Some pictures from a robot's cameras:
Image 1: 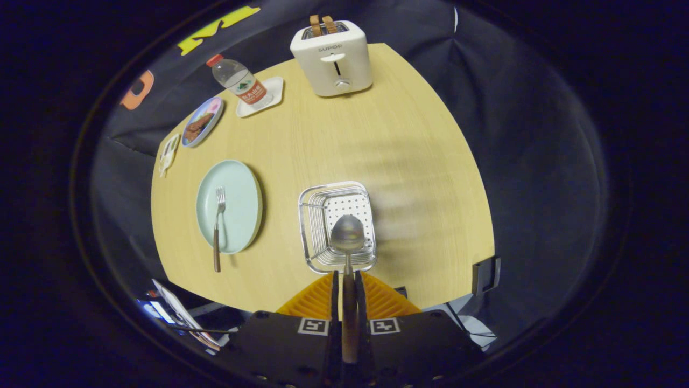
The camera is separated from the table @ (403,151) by 265 mm.
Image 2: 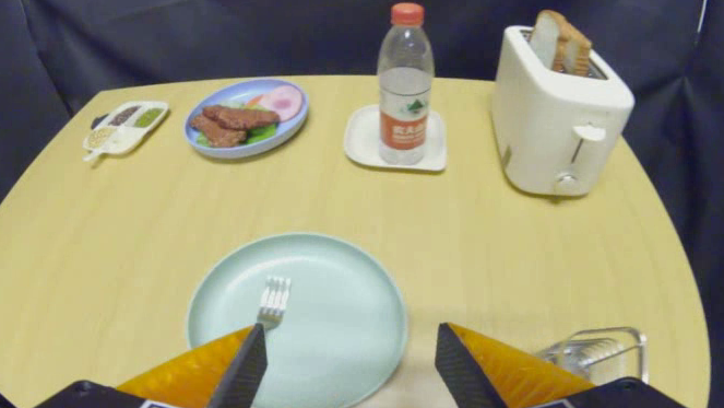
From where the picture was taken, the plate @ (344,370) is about 272 mm away.
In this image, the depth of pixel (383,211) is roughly 404 mm.
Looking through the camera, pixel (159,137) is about 535 mm away.
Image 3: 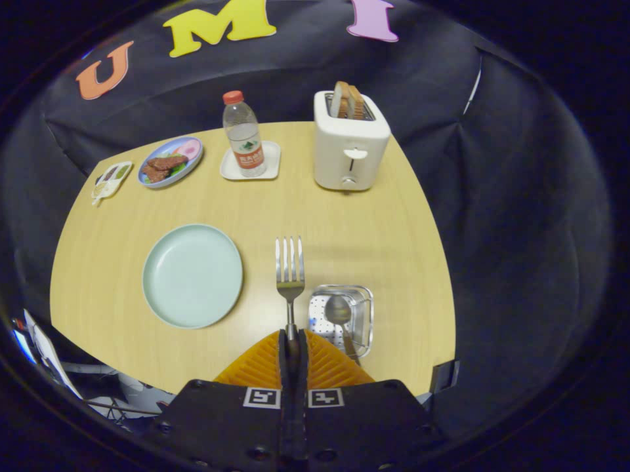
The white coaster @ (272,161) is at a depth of 461 mm.
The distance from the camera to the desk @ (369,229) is 387 mm.
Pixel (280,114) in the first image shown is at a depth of 315 mm.
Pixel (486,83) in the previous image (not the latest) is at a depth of 611 mm.
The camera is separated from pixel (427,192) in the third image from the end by 248 mm.
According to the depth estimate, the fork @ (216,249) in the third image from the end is 247 mm from the camera.
